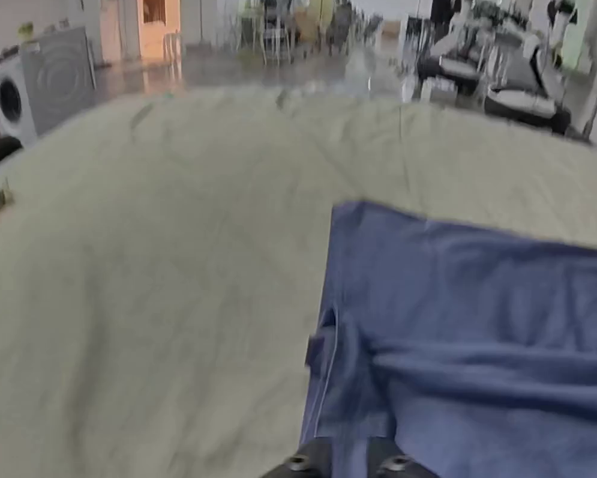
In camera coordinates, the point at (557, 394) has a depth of 16.2 centimetres.
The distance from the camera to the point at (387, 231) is 31.7 centimetres.
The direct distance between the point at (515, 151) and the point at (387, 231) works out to 44.7 centimetres.
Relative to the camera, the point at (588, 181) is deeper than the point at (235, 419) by 31.7 centimetres.
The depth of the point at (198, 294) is 25.8 centimetres.
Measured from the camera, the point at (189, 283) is 26.8 centimetres away.
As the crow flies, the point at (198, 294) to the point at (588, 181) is 69.0 centimetres.
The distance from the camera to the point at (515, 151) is 56.4 centimetres.
